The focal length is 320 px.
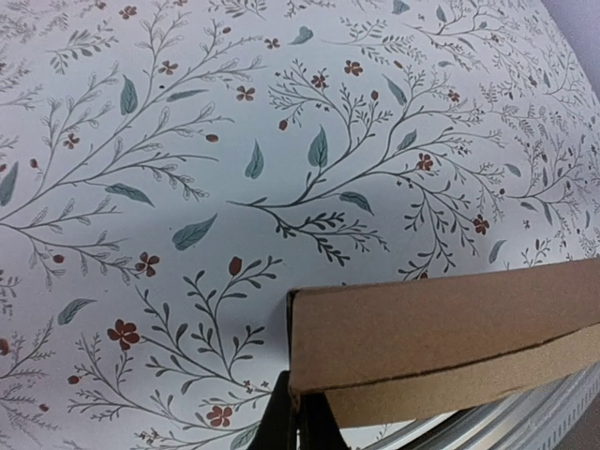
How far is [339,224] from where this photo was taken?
0.690 ft

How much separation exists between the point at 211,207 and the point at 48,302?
12.7cm

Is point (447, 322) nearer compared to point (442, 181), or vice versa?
point (447, 322)

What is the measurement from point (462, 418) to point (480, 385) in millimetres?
177

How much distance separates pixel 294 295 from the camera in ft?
0.608

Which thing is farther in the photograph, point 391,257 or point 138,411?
point 391,257

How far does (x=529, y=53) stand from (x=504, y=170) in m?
0.238

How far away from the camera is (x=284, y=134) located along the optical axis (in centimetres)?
21.4

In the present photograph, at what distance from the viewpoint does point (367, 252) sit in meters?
0.211

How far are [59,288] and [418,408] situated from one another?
20.4 centimetres

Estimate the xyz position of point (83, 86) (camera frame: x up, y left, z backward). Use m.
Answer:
(0.099, 0.158, -0.187)

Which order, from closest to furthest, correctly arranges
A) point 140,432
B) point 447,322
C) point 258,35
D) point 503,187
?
point 447,322
point 140,432
point 258,35
point 503,187

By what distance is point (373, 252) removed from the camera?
0.212 meters

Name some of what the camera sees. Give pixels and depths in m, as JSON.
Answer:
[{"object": "worktop", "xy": [234, 141], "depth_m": 0.205}, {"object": "paper box", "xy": [440, 338], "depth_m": 0.102}]

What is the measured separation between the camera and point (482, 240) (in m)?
0.238

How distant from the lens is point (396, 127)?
23.7cm

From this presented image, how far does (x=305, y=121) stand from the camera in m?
0.220

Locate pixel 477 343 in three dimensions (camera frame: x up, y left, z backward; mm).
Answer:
(-43, -63, -94)
